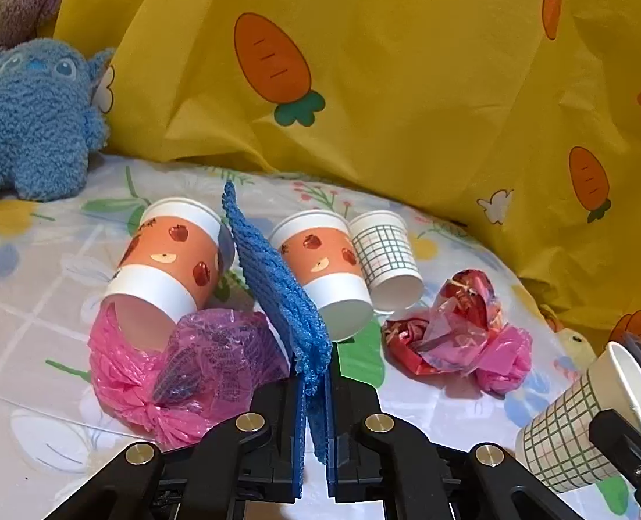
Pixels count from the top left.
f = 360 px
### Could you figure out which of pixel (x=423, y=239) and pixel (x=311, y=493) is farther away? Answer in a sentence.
Pixel (x=423, y=239) is the more distant one.

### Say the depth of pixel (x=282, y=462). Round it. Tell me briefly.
About 0.07 m.

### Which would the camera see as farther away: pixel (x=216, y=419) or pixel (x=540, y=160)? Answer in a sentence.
Pixel (x=540, y=160) is farther.

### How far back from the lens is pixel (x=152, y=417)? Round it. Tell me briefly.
Maybe 0.13 m.

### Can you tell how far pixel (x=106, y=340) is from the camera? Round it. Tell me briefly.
About 0.15 m.

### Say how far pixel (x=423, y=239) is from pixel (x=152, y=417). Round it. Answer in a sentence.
That's roughly 0.38 m.

